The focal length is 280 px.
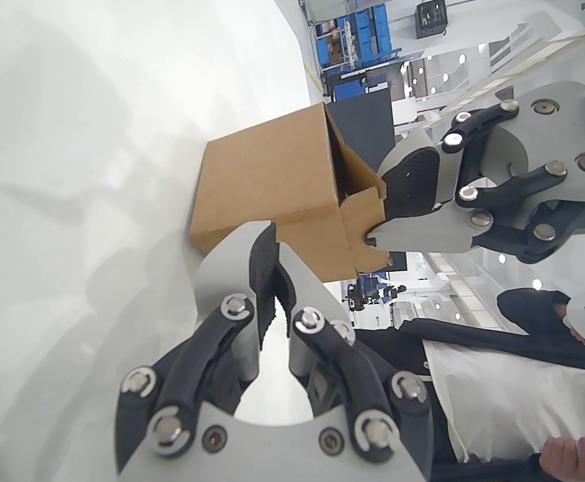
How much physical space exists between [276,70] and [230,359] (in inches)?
16.10

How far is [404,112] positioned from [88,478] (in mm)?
8471

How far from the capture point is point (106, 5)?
0.376 feet

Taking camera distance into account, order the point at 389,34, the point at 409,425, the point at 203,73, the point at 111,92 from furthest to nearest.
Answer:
the point at 389,34 → the point at 203,73 → the point at 111,92 → the point at 409,425

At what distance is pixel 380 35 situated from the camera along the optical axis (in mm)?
6407

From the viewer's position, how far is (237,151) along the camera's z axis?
16.5 centimetres

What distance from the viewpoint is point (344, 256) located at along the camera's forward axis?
6.19 inches

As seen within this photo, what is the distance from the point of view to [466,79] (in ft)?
21.99

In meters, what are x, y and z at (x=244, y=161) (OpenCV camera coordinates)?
(-0.028, -0.046, 0.159)

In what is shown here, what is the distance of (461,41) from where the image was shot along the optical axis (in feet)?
21.11

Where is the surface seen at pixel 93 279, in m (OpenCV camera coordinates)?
(-0.072, 0.014, 0.093)

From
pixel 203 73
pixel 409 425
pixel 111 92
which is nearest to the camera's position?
pixel 409 425

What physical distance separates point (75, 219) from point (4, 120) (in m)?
0.04

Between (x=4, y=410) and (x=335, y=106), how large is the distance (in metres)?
1.23

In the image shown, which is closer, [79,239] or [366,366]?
[366,366]

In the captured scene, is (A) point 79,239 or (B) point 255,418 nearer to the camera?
(A) point 79,239

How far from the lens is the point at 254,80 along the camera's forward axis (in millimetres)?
293

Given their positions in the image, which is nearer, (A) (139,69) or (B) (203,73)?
(A) (139,69)

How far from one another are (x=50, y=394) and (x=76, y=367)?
1.0cm

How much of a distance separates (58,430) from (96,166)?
9.2 cm

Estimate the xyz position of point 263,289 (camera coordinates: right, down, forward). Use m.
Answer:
(-0.010, 0.018, 0.099)

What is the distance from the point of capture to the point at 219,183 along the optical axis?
0.509 ft

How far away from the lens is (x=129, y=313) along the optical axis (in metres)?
0.11
